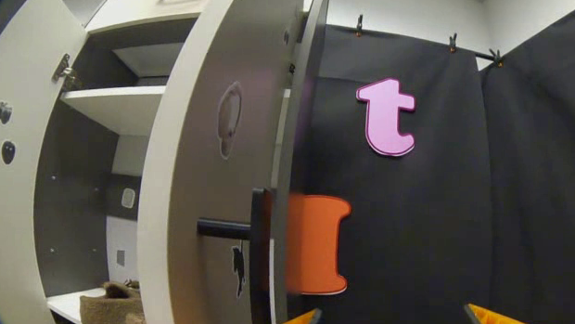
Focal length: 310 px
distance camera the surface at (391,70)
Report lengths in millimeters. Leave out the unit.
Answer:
960
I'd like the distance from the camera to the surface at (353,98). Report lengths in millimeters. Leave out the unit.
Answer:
937
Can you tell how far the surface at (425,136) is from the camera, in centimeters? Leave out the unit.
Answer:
85.5
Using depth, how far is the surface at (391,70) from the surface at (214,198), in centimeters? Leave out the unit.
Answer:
96.3
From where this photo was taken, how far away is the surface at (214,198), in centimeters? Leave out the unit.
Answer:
18.0
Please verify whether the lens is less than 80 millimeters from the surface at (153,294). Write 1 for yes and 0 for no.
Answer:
0
